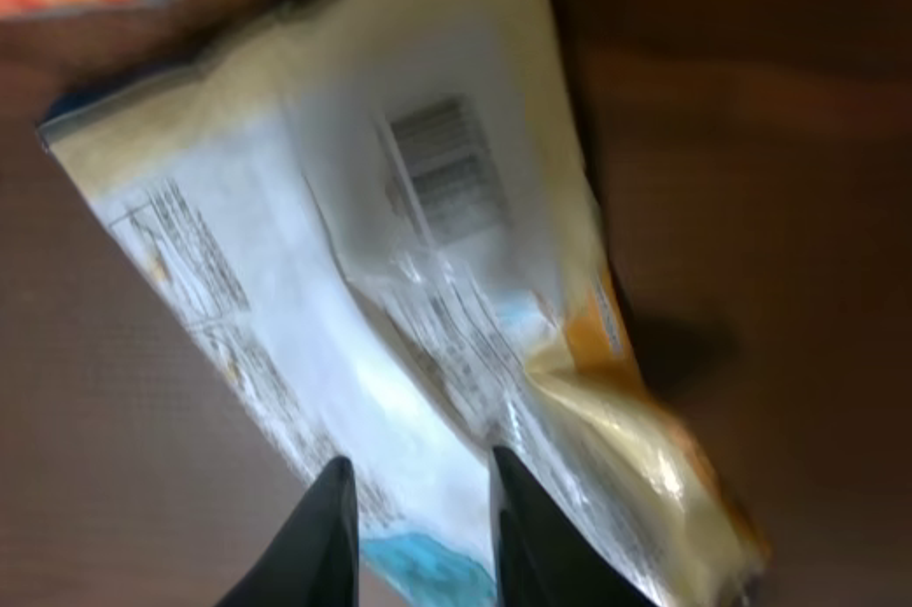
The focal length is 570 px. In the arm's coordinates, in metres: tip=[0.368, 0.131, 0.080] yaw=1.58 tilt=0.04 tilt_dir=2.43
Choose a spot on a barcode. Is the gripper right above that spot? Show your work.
Barcode: pixel (438, 135)
Going straight down, the gripper lands at: (402, 331)
Gap right in the image: about 0.009 m
Gap up in the image: about 0.051 m
Image right, in the arm's axes = (cos(yaw), sin(yaw)) = (cos(1.58), sin(1.58)) = (-0.009, 1.000)
Image up, in the arm's axes = (-sin(yaw), cos(yaw)) = (-1.000, -0.009)
Move = gap right * image right + gap up * image up = 0.009 * (-0.009, 1.000) + 0.051 * (-1.000, -0.009) = (-0.051, 0.009) m
Target = tip + move = (0.368, 0.131) + (-0.051, 0.009) = (0.317, 0.140) m
Length of the move = sqrt((-0.051)^2 + 0.009^2) = 0.052 m
Lined up (within 0.02 m)? 0.052 >= 0.02, so no
